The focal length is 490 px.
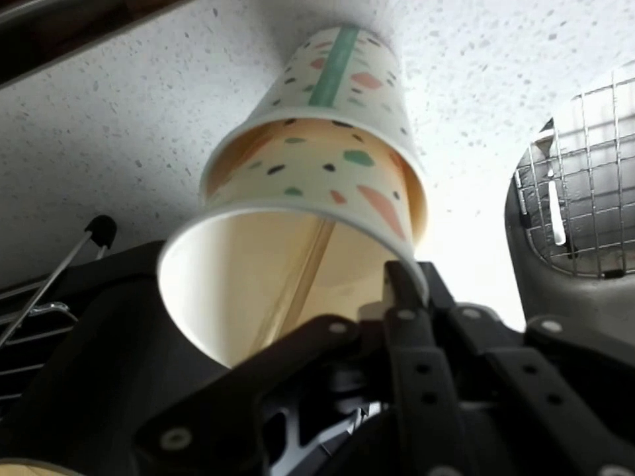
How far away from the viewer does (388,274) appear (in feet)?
0.510

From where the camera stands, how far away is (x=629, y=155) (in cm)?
49.9

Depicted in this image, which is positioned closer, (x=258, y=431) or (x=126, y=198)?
(x=258, y=431)

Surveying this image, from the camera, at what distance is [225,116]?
11.26 inches

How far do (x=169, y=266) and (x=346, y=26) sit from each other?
163 mm

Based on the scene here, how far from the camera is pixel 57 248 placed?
38.1cm

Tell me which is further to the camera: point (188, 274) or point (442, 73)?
point (442, 73)

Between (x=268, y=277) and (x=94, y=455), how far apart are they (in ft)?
0.312

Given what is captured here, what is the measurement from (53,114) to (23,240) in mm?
130

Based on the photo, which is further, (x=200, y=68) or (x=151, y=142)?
(x=151, y=142)

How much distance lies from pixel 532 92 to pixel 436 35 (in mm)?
59

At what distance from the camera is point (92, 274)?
0.282 metres

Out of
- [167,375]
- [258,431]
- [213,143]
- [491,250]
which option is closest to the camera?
[258,431]

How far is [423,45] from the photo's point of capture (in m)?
0.245

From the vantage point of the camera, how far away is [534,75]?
246 millimetres

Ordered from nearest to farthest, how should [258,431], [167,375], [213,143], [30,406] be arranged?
[258,431]
[30,406]
[167,375]
[213,143]

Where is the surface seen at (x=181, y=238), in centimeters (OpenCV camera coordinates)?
(-3.8, 0.0, 13.6)

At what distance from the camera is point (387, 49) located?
0.245 metres

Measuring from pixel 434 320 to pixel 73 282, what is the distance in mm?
232

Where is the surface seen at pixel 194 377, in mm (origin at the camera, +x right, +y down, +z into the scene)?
(-62, 71, 245)

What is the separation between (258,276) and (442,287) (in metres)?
0.070

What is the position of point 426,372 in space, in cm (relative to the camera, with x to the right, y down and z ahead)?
(2.2, 2.7, 9.6)

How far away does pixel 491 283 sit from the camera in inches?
13.33
